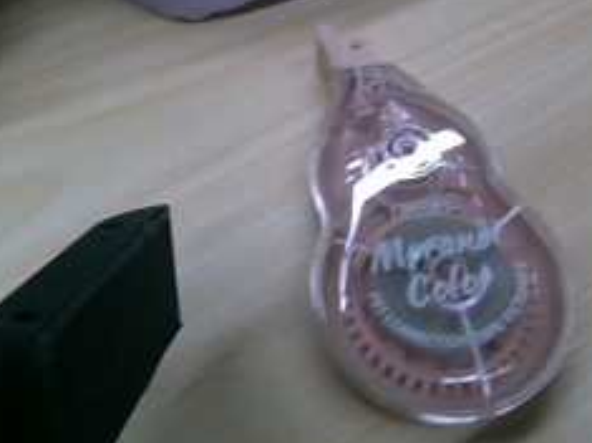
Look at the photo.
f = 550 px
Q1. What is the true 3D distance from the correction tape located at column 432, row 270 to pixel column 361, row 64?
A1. Estimated: 2.3 in.

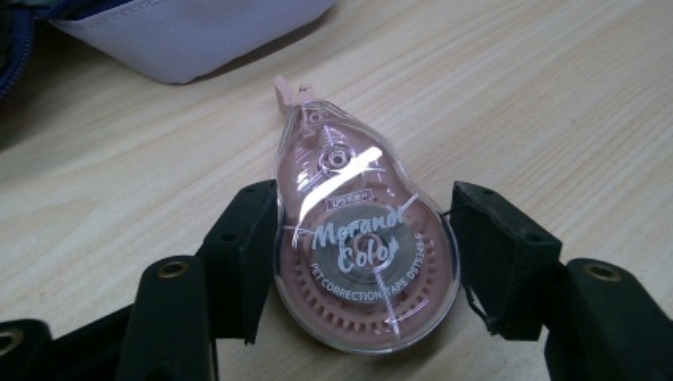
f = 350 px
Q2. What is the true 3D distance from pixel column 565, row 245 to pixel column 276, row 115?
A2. Estimated: 4.3 in.

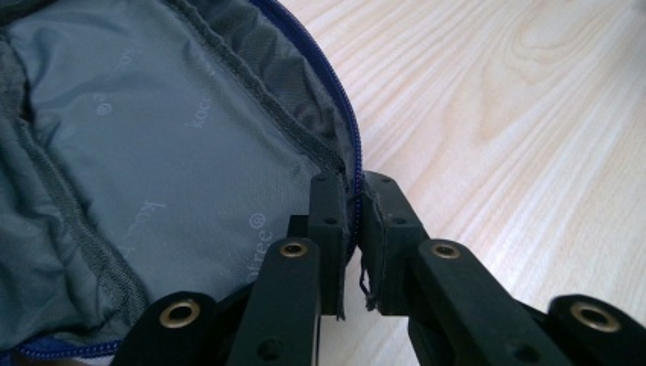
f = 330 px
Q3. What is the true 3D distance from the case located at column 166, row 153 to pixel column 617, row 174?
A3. Estimated: 8.7 in.

